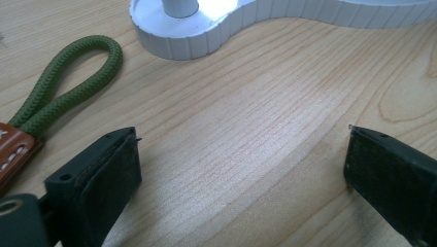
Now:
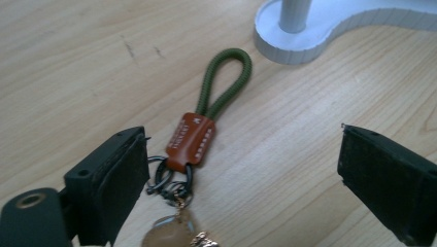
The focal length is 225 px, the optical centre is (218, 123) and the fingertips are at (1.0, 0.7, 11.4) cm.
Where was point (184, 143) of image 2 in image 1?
out of view
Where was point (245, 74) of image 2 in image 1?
[105, 69]
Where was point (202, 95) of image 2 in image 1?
[31, 96]
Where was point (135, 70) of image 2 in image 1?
out of view
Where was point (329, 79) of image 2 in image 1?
[225, 80]
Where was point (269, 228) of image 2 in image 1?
out of view
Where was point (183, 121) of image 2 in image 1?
out of view
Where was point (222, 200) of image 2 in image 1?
out of view
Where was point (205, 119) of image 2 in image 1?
[17, 133]
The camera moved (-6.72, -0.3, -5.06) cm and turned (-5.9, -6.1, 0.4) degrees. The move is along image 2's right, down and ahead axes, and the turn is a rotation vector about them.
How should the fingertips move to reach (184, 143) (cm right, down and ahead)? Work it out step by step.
Match in image 1: out of view, so can't triangulate
Estimated depth ≈ 14.8 cm
Right of the camera = (x − centre x) × depth / focal length = (184 − 218) × 14.8 / 225 = -2.2 cm
Down from the camera = (y − centre y) × depth / focal length = (143 − 123) × 14.8 / 225 = 1.3 cm
Offset = (right, down, depth) − fingertips = (-2.2, 1.3, 14.8) − (1.0, 0.7, 11.4) = (-3.2, 0.6, 3.4) cm
Would closing now pinch that exact spot? no
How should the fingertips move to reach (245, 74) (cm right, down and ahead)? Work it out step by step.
Match in image 1: (105, 69)
Lens distortion: small
Corrected for the turn = (105, 69) rotated by (5.9, 6.1, -0.4) degrees = (130, 48)
Shift in x = 130 − 245 = -115 px
Pixels from centre = 130 − 218 = -88 px
Depth = (focal length × move right − pixels from centre × move ahead) / shift = (225 × (-6.72) − (-88) × (-5.06)) / (-115) = (-1512 − 445.28) / (-115) = -1957.28 / (-115) = 17.0 cm
Right of the camera = (x − centre x) × depth / focal length = (245 − 218) × 17.0 / 225 = 2.0 cm
Down from the camera = (y − centre y) × depth / focal length = (74 − 123) × 17.0 / 225 = -3.7 cm
Offset = (right, down, depth) − fingertips = (2.0, -3.7, 17.0) − (1.0, 0.7, 11.4) = (1.0, -4.4, 5.6) cm
Would closing now pinch that exact spot? no
